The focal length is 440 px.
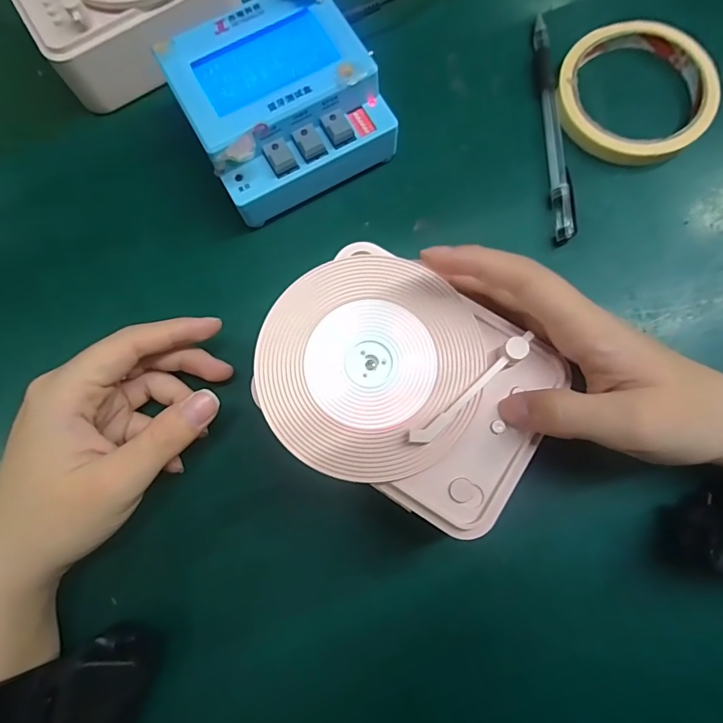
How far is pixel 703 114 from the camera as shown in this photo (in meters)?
0.259

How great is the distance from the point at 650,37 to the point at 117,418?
387 mm

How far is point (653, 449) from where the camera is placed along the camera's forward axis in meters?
0.160

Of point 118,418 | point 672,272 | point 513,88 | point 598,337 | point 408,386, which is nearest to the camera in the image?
point 598,337

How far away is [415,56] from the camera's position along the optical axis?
11.28 inches

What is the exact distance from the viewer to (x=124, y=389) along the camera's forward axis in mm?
224

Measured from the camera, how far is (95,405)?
0.636 feet

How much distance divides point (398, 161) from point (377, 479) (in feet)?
0.635

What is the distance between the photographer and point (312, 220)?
0.888 ft

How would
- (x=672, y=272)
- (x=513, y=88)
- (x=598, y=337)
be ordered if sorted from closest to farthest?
(x=598, y=337) < (x=672, y=272) < (x=513, y=88)

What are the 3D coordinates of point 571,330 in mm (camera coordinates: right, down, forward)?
(83, -12, 172)

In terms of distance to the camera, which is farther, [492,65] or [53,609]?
[492,65]

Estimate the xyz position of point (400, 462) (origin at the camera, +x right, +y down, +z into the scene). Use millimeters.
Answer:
(17, 44, 187)

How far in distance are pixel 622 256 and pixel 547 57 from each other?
0.136m

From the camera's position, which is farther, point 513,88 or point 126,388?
point 513,88

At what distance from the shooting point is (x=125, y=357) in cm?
19.8

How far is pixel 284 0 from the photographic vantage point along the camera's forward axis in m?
0.242

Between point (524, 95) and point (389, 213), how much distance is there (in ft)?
0.377

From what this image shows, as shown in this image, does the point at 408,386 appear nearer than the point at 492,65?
Yes

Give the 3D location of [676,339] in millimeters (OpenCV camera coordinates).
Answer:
(176, -12, 241)

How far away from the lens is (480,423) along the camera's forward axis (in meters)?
0.194

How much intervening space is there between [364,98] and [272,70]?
0.169 ft

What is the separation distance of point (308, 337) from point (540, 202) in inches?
6.44
